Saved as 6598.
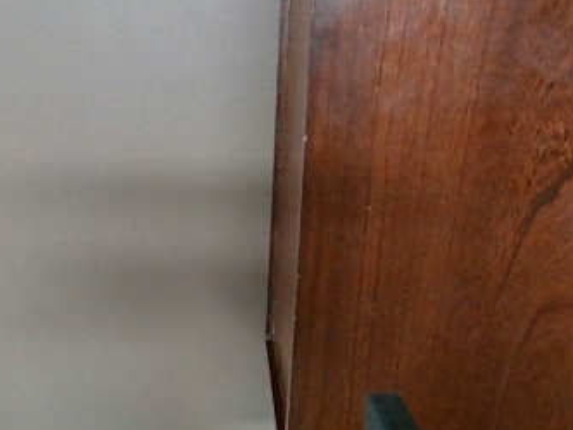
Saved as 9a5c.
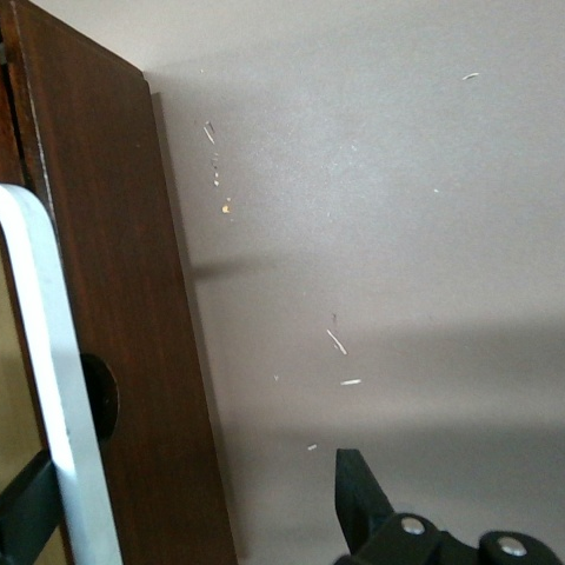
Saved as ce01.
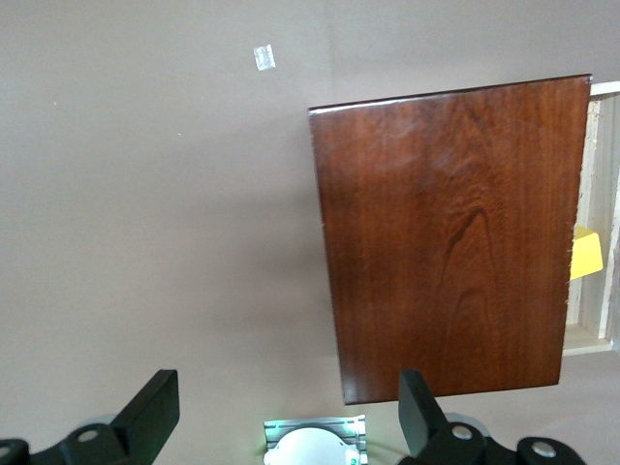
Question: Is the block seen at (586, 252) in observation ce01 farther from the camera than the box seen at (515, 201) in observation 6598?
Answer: Yes

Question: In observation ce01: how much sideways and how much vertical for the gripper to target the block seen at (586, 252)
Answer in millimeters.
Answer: right: 328, up: 20

